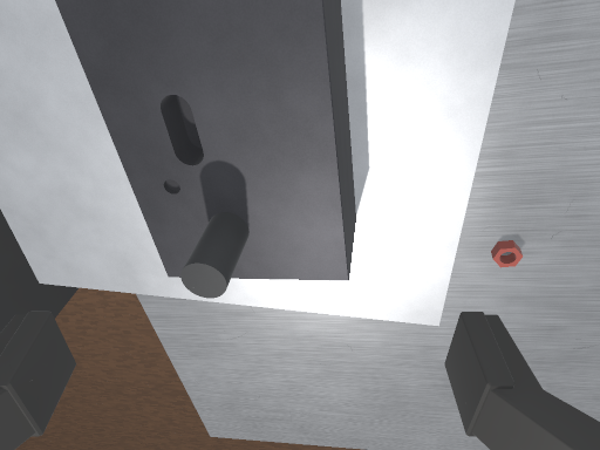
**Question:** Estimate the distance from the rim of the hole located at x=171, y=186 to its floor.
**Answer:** 0.3 cm.

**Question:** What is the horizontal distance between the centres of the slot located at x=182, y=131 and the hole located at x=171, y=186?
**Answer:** 3.5 cm.

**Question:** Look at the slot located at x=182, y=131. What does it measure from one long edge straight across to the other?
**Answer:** 1.6 cm.

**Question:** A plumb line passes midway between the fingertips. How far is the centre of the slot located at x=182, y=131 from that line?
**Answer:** 6.9 cm.

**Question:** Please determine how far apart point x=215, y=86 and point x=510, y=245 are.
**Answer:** 21.3 cm.

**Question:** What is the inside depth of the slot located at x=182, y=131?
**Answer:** 1.9 cm.

